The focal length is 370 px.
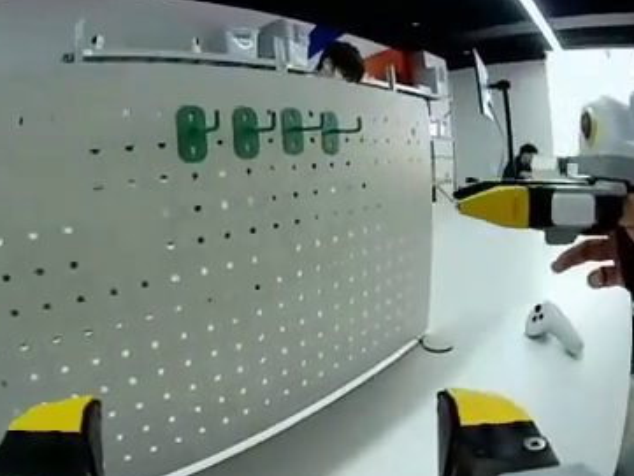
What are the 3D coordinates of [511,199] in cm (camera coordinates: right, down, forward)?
(13.3, -2.5, 22.6)

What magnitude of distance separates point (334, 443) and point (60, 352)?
0.286m

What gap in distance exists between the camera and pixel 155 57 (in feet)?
6.593

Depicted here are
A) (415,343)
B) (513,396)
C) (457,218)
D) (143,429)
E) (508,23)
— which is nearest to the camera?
(143,429)

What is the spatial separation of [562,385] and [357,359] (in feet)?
0.971

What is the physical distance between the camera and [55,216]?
20.4 centimetres

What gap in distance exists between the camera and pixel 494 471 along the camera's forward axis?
2.62 inches

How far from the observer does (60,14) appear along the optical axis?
5.976 feet

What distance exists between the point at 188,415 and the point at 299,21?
152.87 inches

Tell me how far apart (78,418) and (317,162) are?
1.055ft

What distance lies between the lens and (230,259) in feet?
1.016

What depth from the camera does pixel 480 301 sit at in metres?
0.710

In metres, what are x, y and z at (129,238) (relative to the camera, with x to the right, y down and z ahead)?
(-0.135, 0.001, 0.245)

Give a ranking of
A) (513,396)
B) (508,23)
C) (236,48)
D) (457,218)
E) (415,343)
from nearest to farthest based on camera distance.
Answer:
1. (513,396)
2. (415,343)
3. (457,218)
4. (236,48)
5. (508,23)

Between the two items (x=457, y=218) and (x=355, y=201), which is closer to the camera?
(x=355, y=201)

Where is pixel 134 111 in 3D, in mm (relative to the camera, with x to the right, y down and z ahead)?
(-130, -92, 234)

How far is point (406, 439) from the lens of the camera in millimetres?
353

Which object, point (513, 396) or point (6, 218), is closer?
point (6, 218)

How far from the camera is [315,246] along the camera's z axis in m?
0.378

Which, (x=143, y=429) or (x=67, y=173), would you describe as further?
(x=143, y=429)

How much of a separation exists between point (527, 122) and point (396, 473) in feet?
18.689

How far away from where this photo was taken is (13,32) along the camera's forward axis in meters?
1.612

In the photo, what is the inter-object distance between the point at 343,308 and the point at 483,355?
0.858ft
